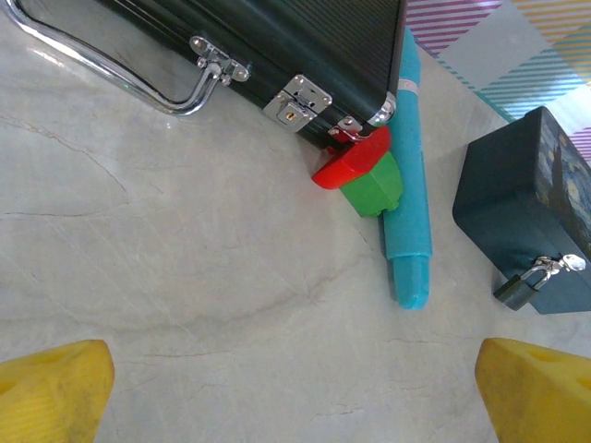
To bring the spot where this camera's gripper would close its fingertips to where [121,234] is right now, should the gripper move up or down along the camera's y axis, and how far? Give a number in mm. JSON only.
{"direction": "up", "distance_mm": 29}

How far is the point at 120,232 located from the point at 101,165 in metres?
0.035

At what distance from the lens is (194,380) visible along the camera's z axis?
0.172 m

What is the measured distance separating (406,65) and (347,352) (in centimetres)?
22.3

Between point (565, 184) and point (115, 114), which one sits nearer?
point (115, 114)

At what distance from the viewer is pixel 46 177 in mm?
162

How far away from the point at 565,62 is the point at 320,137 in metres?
0.388

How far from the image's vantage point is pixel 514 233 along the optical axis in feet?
1.033

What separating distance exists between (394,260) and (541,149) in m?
0.175

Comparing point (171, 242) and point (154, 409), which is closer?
point (154, 409)

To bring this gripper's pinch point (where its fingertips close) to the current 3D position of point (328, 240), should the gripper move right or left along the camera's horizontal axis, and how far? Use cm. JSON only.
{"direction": "right", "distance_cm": 2.5}

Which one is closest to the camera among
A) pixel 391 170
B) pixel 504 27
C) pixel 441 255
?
pixel 391 170

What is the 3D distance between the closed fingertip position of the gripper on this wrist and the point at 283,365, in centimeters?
11.6

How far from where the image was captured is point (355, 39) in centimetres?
21.3

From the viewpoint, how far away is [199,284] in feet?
0.613

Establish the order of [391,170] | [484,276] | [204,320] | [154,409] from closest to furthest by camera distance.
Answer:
[154,409] → [204,320] → [391,170] → [484,276]

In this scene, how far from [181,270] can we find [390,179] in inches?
5.92

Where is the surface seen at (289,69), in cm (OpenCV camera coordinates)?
(0.0, -8.4, 19.7)

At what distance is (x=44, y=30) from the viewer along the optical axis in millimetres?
172

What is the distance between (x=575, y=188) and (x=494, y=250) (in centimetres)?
9.0

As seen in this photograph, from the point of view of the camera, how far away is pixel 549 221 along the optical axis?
0.288m

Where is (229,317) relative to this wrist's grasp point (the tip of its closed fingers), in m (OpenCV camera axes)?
(-0.033, 0.015, 0.098)

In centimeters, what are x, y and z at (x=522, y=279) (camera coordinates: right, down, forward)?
(21.2, 5.2, 32.8)

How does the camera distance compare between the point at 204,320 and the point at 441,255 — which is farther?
the point at 441,255

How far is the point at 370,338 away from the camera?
0.791 feet

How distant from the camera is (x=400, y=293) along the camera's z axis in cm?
24.8

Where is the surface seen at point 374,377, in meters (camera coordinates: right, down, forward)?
(0.054, 0.100, 0.233)
